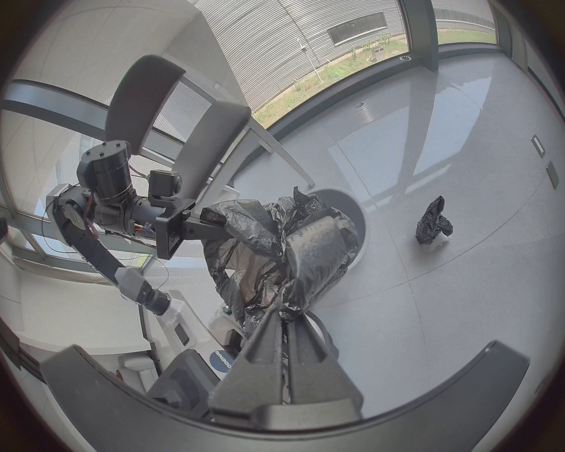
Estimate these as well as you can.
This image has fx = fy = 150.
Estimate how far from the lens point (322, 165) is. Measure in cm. 66 cm
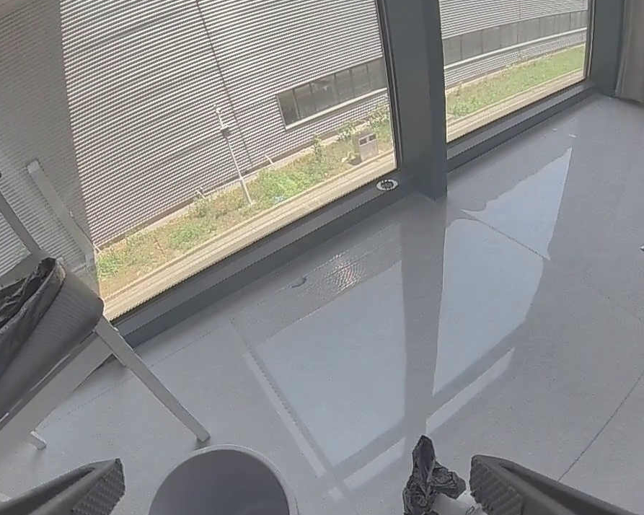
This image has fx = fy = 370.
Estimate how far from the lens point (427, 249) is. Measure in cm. 108 cm
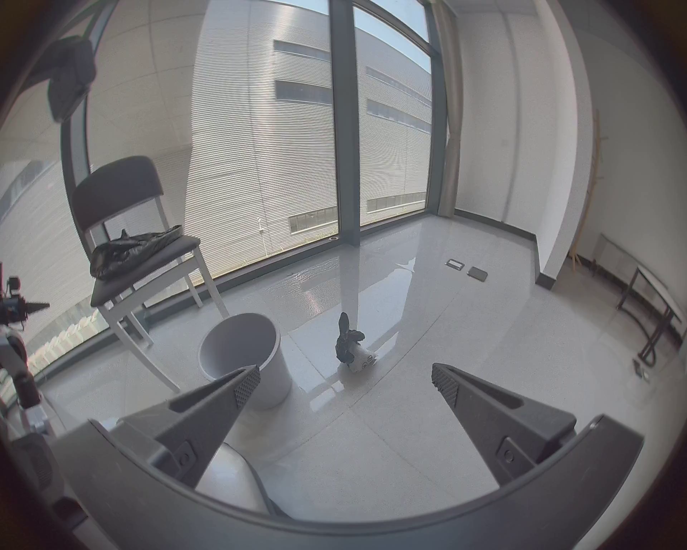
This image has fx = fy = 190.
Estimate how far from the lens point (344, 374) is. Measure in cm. 58 cm
